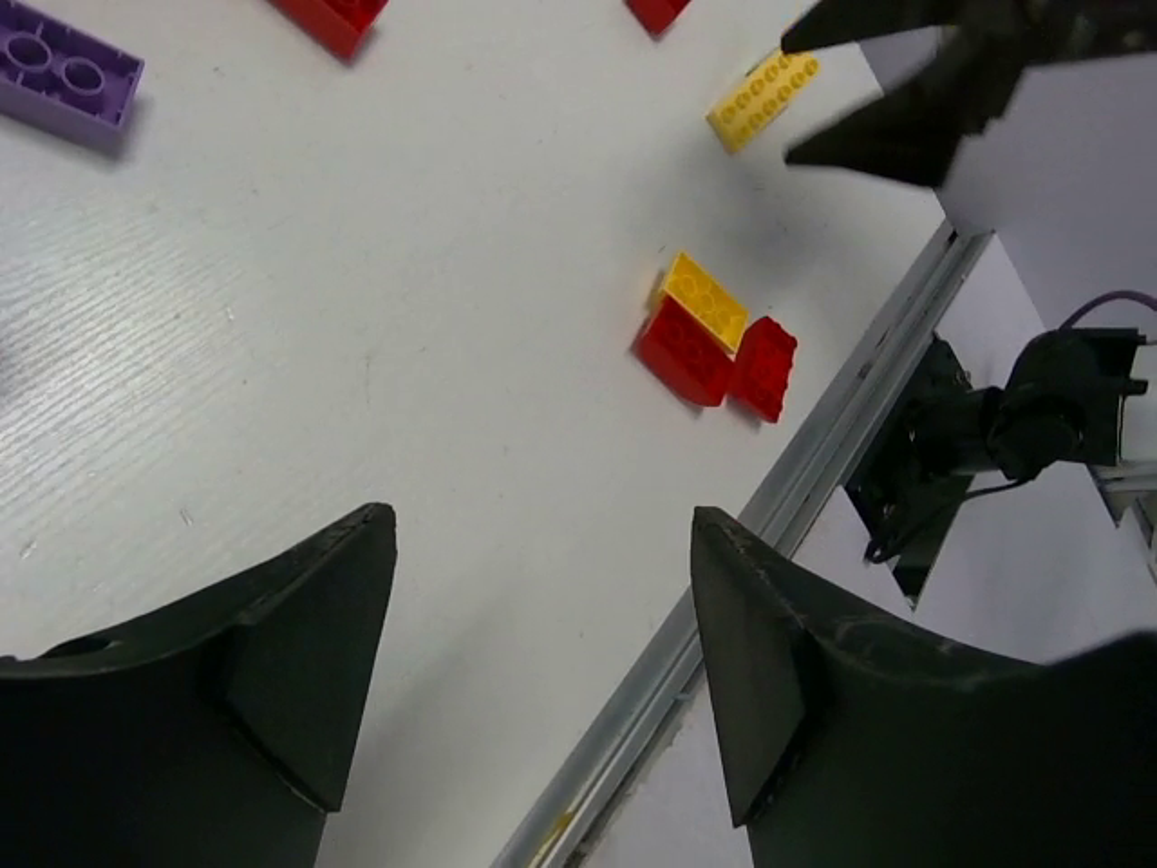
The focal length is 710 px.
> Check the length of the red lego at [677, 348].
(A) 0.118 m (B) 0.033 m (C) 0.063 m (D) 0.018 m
C
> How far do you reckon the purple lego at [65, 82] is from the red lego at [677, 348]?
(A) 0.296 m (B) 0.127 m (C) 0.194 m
A
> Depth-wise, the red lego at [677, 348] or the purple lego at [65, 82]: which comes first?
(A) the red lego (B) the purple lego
B
